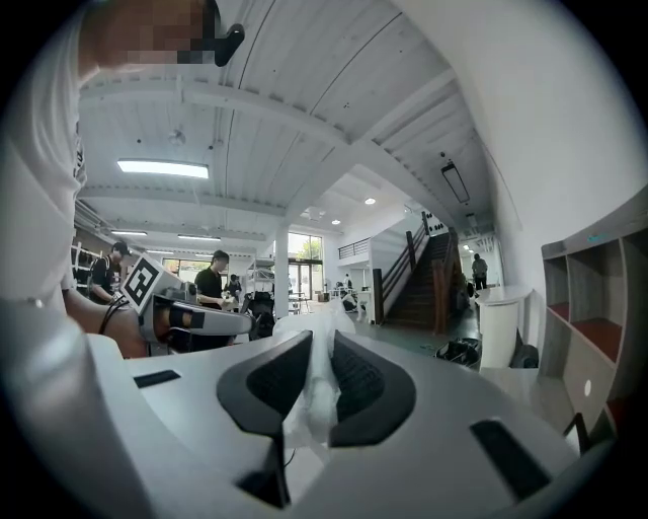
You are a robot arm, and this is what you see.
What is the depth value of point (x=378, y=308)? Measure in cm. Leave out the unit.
327
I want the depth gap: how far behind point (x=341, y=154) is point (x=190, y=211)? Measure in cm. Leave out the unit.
114
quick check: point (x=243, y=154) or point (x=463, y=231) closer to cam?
point (x=243, y=154)
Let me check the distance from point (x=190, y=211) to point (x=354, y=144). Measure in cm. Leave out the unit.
366
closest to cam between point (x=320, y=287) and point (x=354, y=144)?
point (x=354, y=144)
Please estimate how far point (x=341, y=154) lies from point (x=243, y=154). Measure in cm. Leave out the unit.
129
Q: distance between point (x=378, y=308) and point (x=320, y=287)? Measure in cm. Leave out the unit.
293
